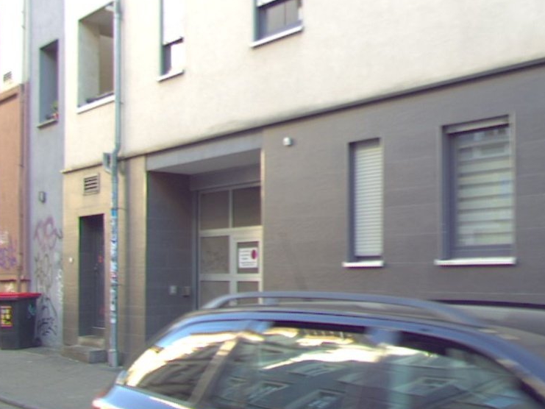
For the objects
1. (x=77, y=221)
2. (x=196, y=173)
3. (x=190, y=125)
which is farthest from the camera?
(x=77, y=221)

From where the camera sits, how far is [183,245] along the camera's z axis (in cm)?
1259

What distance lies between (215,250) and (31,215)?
5166mm

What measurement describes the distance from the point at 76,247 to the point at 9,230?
11.1ft

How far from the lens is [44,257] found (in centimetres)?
1556

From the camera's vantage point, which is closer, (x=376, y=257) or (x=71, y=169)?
(x=376, y=257)

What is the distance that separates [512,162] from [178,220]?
22.1 feet

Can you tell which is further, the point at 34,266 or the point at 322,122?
the point at 34,266

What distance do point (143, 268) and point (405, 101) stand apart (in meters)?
5.94

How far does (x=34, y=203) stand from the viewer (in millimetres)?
16089

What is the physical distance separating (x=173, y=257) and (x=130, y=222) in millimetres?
871

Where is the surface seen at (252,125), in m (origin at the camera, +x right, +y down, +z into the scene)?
(-0.21, -0.99, 9.86)

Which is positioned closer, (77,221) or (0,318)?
(77,221)

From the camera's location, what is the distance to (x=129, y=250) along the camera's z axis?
41.1 ft

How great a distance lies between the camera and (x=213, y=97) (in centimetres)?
1081

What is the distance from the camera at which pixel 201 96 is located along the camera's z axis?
11.1 metres

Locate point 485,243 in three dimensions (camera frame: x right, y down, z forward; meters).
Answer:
(2.07, 0.36, 6.95)

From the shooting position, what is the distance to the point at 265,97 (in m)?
9.85

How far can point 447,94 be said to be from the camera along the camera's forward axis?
7315mm

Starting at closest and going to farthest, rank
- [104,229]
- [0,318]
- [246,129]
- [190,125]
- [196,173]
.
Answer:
[246,129] → [190,125] → [196,173] → [104,229] → [0,318]

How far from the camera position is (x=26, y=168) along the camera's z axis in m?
16.4

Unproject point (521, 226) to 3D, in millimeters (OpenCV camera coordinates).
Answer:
(2273, 183, 6468)

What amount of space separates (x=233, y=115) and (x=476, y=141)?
3.99 meters
